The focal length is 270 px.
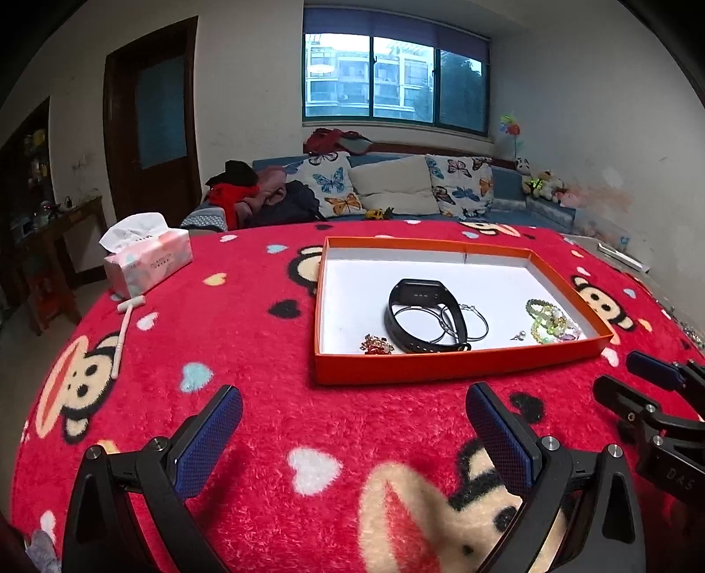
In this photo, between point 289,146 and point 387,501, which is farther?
point 289,146

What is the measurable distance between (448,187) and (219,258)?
1.774 meters

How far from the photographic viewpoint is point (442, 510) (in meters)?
0.109

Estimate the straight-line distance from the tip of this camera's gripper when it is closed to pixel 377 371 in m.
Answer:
0.046

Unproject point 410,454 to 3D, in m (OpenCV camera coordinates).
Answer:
(0.034, 0.087, 0.140)

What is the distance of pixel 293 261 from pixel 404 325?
177 millimetres

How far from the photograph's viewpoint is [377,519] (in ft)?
0.354

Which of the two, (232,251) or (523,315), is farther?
(232,251)

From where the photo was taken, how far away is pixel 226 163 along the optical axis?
1.295m

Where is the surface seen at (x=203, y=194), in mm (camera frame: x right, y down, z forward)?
(-1098, -823, 1641)

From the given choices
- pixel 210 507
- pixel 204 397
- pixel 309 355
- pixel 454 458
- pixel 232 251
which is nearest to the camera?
pixel 210 507

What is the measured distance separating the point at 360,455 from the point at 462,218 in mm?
1809

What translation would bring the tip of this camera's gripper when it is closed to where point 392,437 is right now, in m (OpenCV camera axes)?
(0.024, 0.045, 0.019)

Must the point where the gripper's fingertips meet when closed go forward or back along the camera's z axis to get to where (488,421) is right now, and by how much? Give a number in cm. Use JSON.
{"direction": "back", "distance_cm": 4.8}

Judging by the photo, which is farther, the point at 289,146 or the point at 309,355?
the point at 289,146

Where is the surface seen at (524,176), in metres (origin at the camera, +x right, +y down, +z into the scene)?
(1.571, -1.198, 1.921)

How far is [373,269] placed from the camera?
312mm

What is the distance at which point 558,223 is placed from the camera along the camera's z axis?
1578 millimetres

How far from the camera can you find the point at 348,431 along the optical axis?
0.505ft

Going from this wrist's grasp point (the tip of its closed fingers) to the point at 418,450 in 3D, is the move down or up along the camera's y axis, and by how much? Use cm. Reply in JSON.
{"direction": "down", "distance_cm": 5.0}

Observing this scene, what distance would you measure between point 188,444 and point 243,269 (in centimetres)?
29.2

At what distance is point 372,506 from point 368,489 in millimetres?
11

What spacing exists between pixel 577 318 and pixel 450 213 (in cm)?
165.8

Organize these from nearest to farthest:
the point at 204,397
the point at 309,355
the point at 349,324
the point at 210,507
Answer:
the point at 210,507, the point at 204,397, the point at 309,355, the point at 349,324

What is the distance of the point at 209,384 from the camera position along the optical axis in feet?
0.582

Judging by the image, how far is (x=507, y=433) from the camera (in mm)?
69

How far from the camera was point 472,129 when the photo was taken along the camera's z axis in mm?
2369
